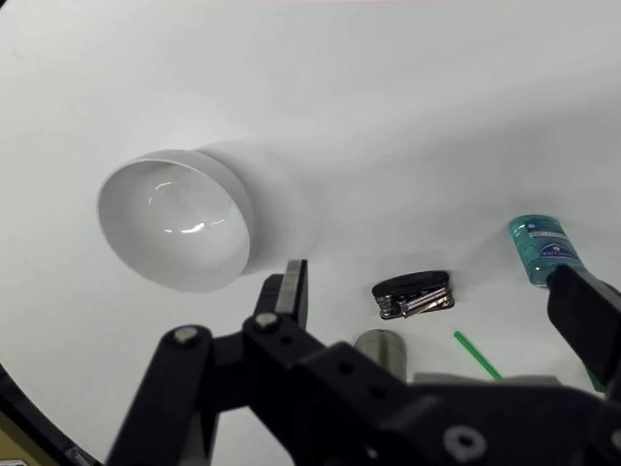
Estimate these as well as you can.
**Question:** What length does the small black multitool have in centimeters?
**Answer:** 8.6 centimetres.

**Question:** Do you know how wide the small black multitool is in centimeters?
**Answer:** 4.6 centimetres.

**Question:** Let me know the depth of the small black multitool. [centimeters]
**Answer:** 49.6 centimetres.

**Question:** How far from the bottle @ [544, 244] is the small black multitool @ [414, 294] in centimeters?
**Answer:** 14.8 centimetres.

